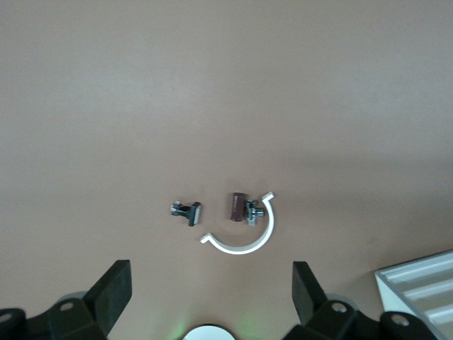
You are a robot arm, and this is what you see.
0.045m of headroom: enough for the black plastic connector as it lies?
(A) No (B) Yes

B

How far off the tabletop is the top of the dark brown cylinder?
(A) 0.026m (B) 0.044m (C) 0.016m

A

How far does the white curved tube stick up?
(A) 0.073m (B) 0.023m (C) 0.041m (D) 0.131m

B

